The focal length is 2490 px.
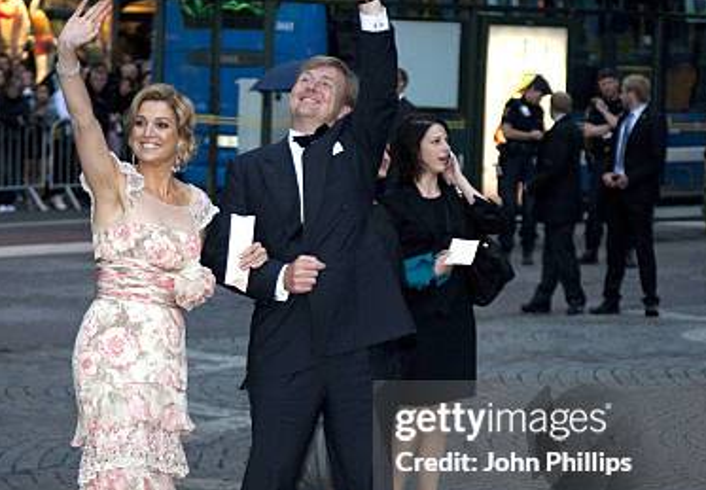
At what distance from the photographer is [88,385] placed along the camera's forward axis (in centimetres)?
756

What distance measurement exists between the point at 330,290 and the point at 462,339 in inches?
105

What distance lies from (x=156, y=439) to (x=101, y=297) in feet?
1.55

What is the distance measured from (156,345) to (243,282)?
35 cm

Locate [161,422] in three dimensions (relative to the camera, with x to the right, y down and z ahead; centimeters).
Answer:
(-58, 54, 759)

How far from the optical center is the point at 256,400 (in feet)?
25.7

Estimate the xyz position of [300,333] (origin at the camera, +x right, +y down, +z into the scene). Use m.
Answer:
(-0.17, 0.28, 7.80)

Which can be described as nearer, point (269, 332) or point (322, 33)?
point (269, 332)

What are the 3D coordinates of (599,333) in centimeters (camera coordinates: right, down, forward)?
(180, 65, 1831)

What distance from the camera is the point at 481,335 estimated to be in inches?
704

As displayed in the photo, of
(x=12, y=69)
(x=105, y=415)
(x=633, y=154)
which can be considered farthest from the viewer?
(x=12, y=69)

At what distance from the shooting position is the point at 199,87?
28929mm

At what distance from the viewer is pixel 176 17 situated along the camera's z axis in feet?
94.5

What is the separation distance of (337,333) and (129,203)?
78cm

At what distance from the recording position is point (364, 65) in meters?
7.84

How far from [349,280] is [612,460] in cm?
336

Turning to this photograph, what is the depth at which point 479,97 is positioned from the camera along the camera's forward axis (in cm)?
2775

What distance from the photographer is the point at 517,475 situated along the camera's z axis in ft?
38.3

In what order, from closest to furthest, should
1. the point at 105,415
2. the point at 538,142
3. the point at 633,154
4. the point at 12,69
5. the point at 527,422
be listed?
the point at 105,415 → the point at 527,422 → the point at 633,154 → the point at 538,142 → the point at 12,69

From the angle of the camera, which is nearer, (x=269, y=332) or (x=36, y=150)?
(x=269, y=332)

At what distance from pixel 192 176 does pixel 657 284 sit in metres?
8.09

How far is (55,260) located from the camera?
23.2 m

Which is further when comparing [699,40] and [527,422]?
[699,40]
